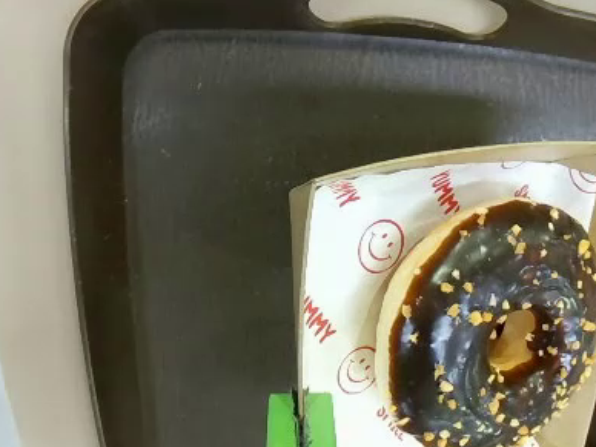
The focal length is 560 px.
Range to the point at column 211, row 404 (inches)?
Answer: 11.3 inches.
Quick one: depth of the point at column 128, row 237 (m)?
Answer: 0.263 meters.
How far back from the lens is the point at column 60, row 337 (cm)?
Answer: 27.8 centimeters.
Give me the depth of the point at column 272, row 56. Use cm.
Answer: 24.2 centimeters.
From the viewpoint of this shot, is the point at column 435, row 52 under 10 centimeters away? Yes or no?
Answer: No.
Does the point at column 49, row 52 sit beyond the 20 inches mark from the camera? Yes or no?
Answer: No.
